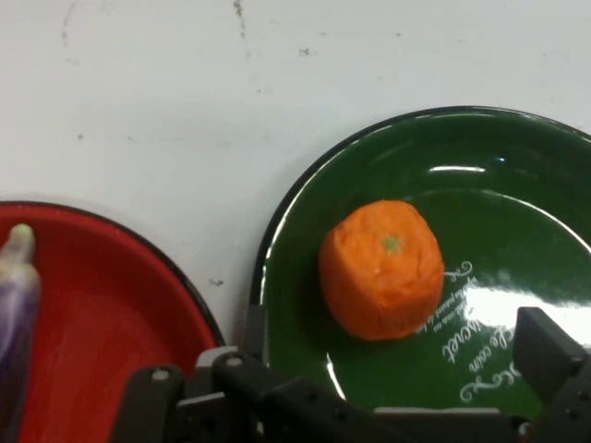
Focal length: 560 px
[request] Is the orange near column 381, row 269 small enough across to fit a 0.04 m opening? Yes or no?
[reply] No
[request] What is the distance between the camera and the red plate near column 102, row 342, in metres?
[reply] Roughly 0.280 m
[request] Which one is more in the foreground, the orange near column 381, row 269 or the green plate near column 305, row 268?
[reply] The orange
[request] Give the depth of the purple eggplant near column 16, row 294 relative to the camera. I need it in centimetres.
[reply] Roughly 26.2 cm
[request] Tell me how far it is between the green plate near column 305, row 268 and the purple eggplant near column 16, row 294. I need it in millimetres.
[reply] Roughly 137 mm
